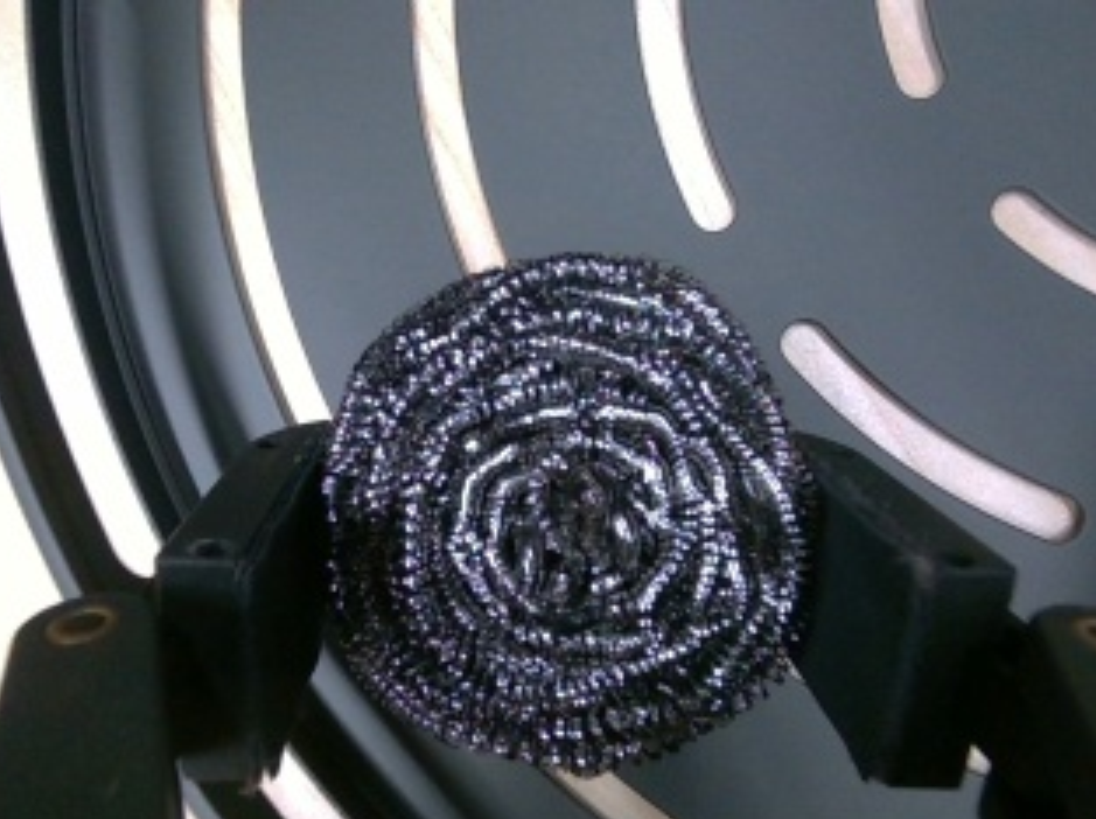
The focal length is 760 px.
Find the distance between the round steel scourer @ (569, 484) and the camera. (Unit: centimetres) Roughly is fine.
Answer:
7 cm.
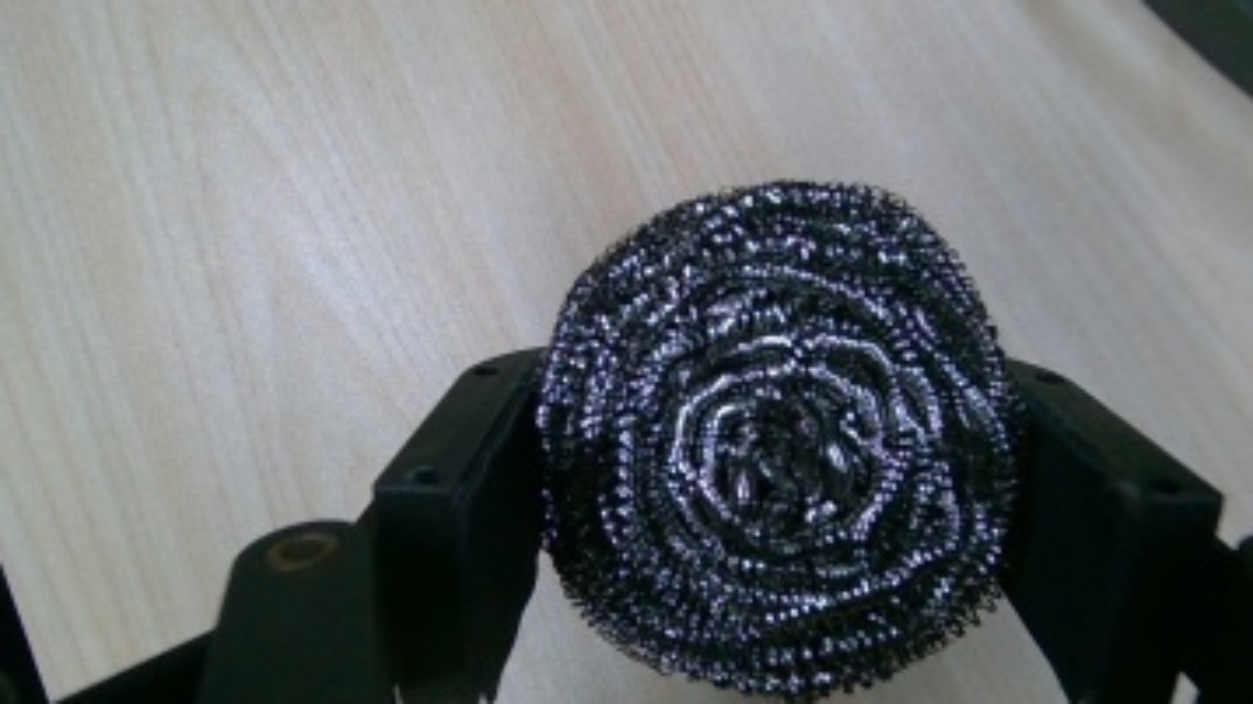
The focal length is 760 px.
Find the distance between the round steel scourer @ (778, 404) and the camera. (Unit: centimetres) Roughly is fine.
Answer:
7 cm.
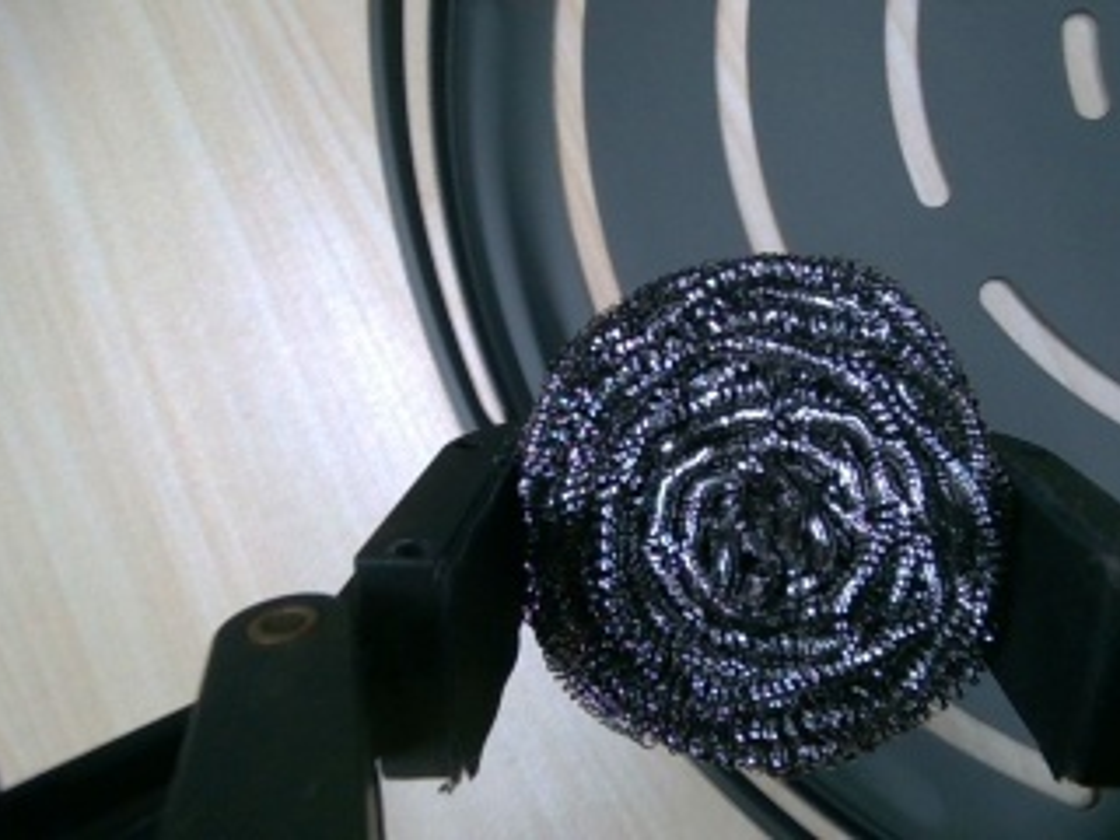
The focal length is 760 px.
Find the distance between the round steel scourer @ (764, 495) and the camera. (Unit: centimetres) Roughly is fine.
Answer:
7 cm.
